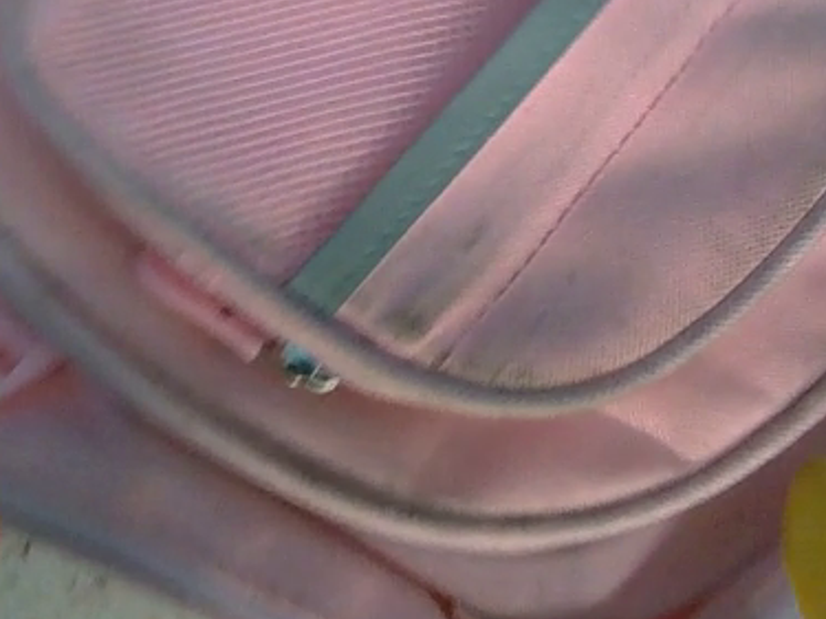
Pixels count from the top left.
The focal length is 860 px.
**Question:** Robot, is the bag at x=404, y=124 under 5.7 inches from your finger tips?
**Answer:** yes

